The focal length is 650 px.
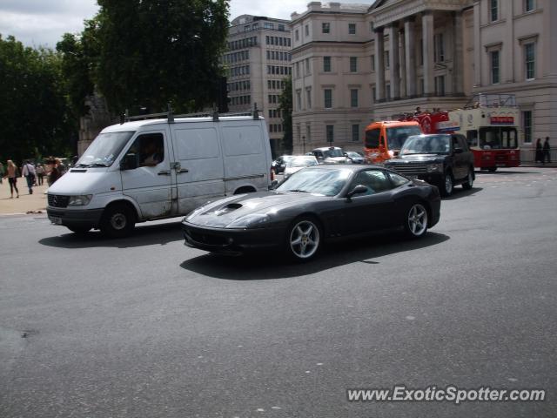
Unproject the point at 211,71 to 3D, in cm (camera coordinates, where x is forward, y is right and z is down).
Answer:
(4209, -438, -890)

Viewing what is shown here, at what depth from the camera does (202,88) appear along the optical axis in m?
41.8

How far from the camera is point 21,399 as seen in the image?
4.38 metres

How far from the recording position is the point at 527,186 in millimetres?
22719

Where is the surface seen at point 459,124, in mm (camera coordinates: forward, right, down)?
(34625, 9691, -4532)

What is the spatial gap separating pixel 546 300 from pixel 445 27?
64616 millimetres

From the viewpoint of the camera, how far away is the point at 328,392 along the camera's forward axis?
4.38 m

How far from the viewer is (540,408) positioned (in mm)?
4113

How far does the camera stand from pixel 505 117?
3388 centimetres

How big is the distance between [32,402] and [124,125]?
981cm

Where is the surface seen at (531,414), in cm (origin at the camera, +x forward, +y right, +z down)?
(405, 158, 128)

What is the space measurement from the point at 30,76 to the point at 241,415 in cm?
8341

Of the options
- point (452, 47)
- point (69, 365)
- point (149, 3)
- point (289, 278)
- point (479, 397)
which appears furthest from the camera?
point (452, 47)

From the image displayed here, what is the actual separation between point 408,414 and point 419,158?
1662cm

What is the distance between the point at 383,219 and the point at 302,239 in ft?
5.80

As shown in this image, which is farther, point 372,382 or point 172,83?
point 172,83

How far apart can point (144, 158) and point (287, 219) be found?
5266 mm

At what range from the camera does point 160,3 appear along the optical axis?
40.8m

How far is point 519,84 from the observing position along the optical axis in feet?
154

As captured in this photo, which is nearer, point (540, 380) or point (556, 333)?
point (540, 380)

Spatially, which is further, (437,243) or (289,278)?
(437,243)

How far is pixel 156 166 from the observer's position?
13.2 meters

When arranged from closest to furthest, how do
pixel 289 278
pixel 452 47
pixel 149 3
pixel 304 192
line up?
pixel 289 278
pixel 304 192
pixel 149 3
pixel 452 47
